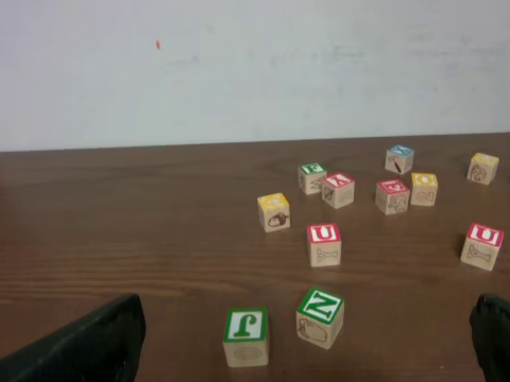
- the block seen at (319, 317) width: 1.4 inches
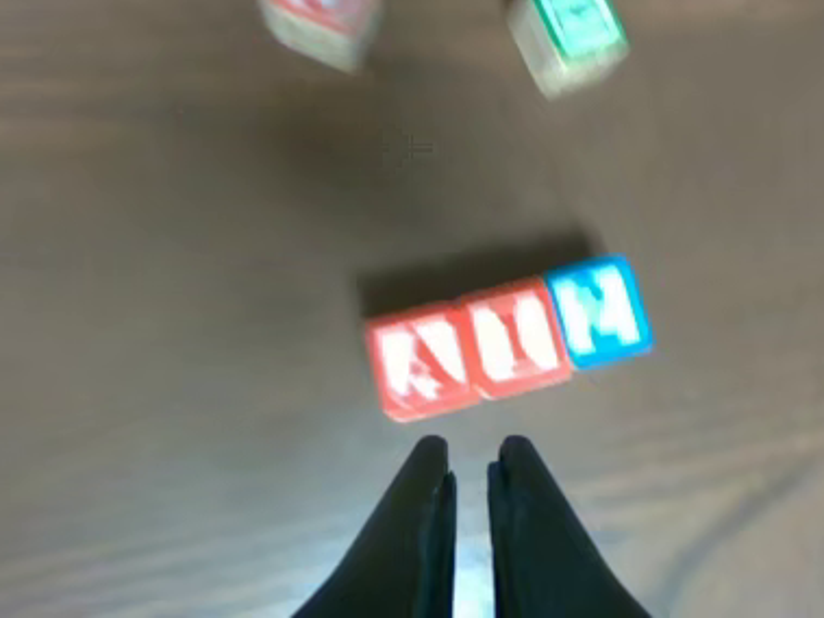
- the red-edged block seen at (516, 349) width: 1.3 inches
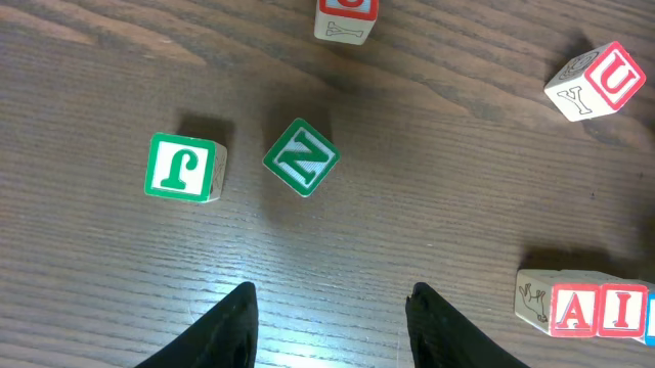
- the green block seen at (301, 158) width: 1.1 inches
